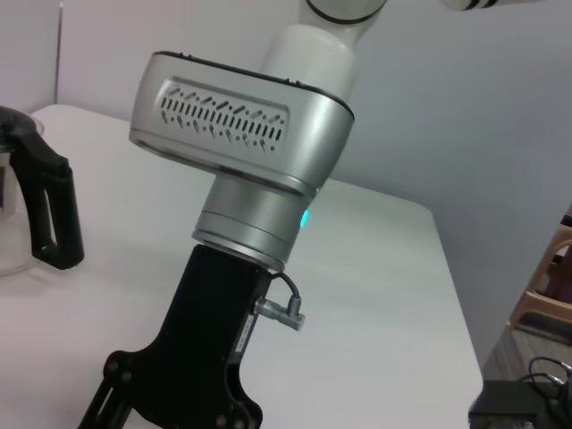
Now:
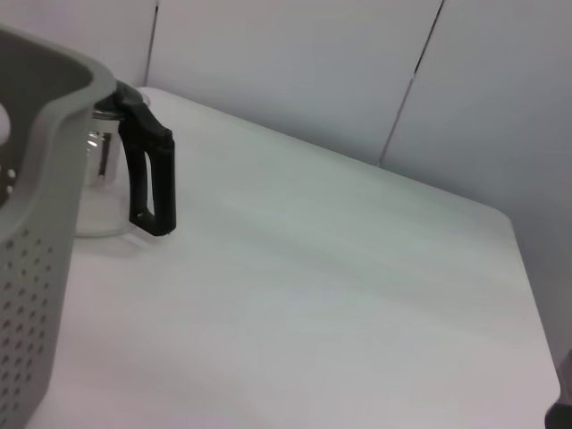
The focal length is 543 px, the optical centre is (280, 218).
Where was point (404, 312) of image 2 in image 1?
[328, 320]
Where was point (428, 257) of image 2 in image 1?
[353, 260]
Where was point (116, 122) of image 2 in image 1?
[7, 155]
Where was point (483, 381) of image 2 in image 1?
[405, 383]
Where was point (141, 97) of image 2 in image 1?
[34, 125]
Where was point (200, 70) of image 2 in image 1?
[113, 84]
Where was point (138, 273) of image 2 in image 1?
[44, 311]
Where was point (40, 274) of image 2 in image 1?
out of view
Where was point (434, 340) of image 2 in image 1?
[358, 347]
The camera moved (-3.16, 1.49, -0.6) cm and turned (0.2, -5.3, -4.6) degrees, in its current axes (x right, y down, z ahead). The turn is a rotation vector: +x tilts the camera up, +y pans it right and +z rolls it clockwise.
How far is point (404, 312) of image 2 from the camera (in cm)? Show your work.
In image 1: (328, 320)
Lens distortion: small
With the camera's turn undone = (328, 320) rotated by (-0.2, 5.3, 4.6) degrees = (371, 329)
Disparity in x = 371 - 404 = -33 px
Pixels from centre = 371 - 280 = 91 px
Depth = (focal length * move right - pixels from centre * move ahead) / disparity = (543 * (-3.16) - 91 * (-0.6)) / (-33) = (-1715.88 - (-54.6)) / (-33) = -1661.28 / (-33) = 50.3 cm
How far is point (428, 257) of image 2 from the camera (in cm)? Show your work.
In image 1: (353, 260)
Lens distortion: small
With the camera's turn undone = (353, 260) rotated by (-0.2, 5.3, 4.6) degrees = (401, 270)
Disparity in x = 401 - 428 = -27 px
Pixels from centre = 401 - 280 = 121 px
Depth = (focal length * move right - pixels from centre * move ahead) / disparity = (543 * (-3.16) - 121 * (-0.6)) / (-27) = (-1715.88 - (-72.6)) / (-27) = -1643.28 / (-27) = 60.9 cm
